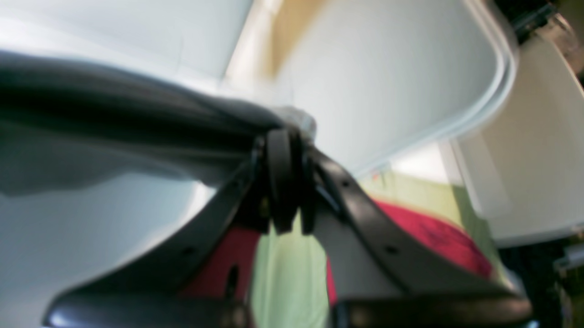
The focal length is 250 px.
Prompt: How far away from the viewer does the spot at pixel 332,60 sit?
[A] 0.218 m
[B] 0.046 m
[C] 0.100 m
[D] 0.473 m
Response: [D]

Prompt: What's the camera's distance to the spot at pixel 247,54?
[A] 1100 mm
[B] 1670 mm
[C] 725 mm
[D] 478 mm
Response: [C]

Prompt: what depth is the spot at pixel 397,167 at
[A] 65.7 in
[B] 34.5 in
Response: [B]

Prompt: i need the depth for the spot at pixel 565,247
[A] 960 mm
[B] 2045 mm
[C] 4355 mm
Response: [A]

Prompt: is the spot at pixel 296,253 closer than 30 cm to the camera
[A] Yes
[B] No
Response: [B]

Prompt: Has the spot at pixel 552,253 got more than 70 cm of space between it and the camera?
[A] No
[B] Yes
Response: [B]

